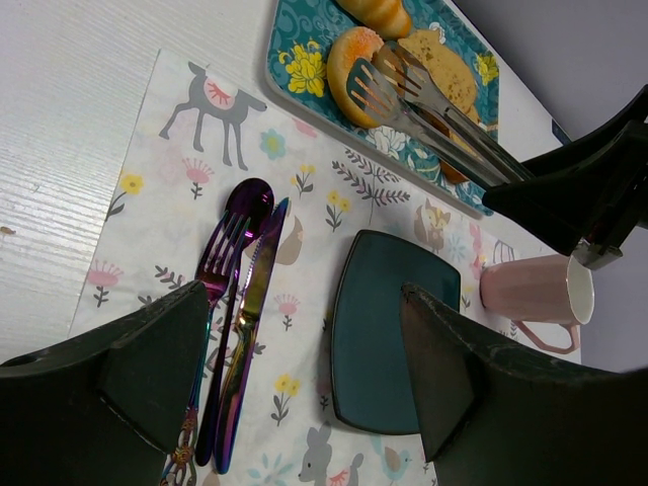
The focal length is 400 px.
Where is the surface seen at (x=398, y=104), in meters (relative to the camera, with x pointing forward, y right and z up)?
(0.288, 0.060, 0.103)

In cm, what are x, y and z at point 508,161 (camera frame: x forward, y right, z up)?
(31.9, 15.5, 6.9)

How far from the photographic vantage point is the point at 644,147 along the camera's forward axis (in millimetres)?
231

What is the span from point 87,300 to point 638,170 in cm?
34.7

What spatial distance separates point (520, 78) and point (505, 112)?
132mm

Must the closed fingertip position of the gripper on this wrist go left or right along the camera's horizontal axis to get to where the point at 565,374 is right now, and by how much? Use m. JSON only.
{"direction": "right", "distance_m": 0.046}

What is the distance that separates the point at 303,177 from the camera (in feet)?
1.181

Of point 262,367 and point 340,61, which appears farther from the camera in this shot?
point 340,61

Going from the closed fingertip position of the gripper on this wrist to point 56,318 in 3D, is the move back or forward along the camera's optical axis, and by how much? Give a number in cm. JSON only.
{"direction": "forward", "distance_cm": 8.2}

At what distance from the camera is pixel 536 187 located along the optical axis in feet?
0.965

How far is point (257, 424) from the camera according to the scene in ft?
0.994

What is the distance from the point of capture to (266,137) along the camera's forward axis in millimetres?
340

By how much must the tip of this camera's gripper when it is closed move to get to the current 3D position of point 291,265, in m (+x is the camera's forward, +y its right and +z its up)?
(0.191, -0.016, 0.001)

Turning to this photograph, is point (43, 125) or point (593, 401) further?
point (43, 125)

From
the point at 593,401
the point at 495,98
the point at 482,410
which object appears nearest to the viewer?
the point at 593,401

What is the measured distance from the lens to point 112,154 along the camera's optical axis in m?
0.262

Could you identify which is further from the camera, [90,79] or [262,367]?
[262,367]

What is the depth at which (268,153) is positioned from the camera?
0.340 m

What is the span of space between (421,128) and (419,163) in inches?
6.93

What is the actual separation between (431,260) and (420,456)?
8.07 inches

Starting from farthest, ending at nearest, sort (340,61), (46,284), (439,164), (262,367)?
(439,164) → (340,61) → (262,367) → (46,284)

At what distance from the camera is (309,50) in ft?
1.243

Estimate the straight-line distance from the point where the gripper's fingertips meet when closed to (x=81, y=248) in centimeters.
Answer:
17.0

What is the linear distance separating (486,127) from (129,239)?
524 mm

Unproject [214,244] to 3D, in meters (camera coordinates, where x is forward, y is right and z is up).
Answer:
(0.292, -0.075, 0.002)

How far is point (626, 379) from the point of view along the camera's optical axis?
4.2 centimetres

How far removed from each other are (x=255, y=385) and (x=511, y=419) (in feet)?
0.878
